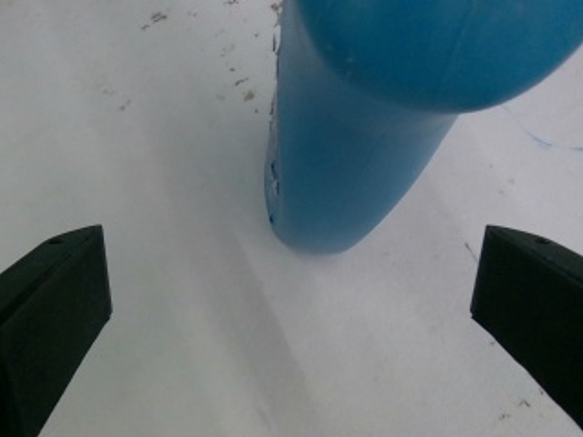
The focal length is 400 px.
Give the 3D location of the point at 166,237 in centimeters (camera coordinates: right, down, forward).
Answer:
(-6.2, 0.9, 19.1)

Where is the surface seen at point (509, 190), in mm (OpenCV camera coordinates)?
(109, -14, 209)

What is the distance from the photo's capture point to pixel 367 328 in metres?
0.19

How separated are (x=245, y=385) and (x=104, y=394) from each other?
0.06 meters

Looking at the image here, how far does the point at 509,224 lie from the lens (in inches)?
8.05

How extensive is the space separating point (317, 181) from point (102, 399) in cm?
14.2

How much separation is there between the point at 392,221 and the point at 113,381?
5.98 inches

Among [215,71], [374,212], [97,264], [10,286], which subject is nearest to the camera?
[10,286]

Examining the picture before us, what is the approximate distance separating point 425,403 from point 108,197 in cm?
17.9

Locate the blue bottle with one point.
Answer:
[361, 137]

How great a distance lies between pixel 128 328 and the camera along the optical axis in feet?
0.59

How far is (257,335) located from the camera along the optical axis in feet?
0.60

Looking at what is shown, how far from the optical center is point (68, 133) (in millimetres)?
201

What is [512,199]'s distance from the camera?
0.683ft

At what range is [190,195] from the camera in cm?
19.7

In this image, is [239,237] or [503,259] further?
[239,237]

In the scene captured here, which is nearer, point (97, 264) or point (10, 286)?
point (10, 286)

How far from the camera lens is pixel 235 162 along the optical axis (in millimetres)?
203
